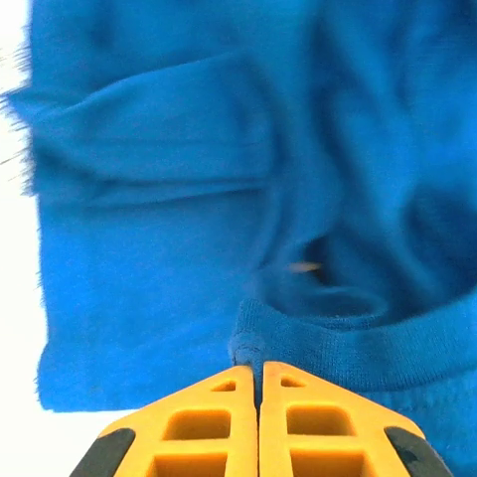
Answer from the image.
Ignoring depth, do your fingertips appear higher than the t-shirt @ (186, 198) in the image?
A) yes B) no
B
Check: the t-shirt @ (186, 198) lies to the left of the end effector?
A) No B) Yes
B
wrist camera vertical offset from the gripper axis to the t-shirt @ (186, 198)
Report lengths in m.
0.018 m up
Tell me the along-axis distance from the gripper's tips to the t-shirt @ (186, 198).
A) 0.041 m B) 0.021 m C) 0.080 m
C
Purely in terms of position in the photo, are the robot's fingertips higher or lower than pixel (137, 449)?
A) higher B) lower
A
